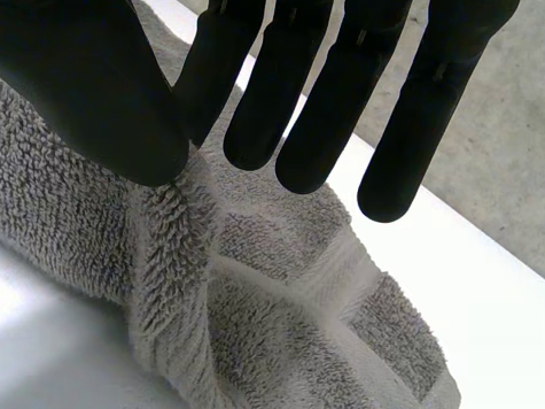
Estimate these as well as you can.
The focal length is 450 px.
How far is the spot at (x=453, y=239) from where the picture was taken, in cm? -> 54.2 centimeters.
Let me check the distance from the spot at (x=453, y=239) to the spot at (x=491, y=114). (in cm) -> 18.4 centimeters.
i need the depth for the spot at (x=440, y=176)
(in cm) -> 64.3 centimeters.
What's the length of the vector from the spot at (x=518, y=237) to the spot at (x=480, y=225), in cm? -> 4.8 centimeters.
